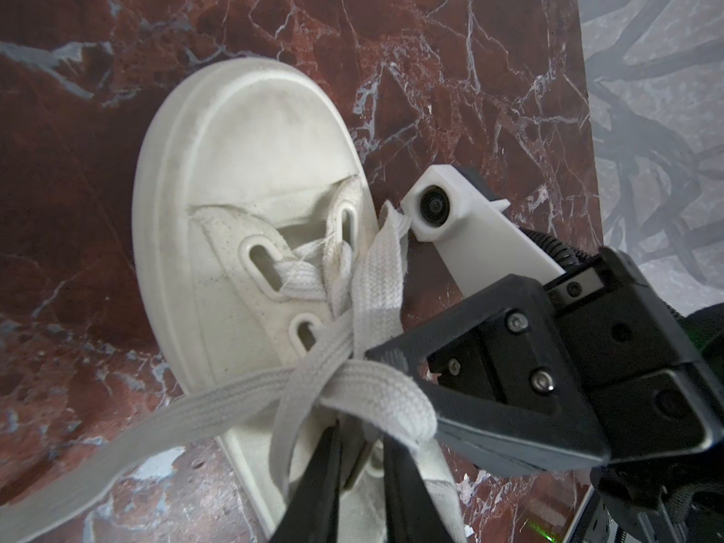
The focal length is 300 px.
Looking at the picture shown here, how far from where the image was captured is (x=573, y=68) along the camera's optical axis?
0.39 metres

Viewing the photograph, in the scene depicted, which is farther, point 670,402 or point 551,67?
point 551,67

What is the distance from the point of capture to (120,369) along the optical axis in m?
0.12

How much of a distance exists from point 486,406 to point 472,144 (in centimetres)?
22.5

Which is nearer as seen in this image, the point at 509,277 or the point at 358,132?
the point at 509,277

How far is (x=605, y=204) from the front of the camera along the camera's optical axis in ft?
1.65

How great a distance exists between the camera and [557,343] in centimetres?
11.3

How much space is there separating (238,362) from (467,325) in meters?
0.08

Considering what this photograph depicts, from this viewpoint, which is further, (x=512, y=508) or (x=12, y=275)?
(x=512, y=508)

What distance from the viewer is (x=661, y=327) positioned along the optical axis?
101 mm

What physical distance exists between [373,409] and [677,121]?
593 mm

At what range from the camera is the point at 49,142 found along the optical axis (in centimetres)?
11.0

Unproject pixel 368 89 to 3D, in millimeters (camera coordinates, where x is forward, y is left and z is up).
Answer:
(195, -4, 109)

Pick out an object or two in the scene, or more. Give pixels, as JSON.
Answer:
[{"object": "laces", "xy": [370, 291]}]

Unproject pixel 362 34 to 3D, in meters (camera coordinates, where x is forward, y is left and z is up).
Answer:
(0.192, 0.000, 0.140)

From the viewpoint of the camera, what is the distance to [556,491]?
1.160 feet

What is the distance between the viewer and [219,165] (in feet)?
0.33

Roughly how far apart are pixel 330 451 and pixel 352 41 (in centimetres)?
20.8
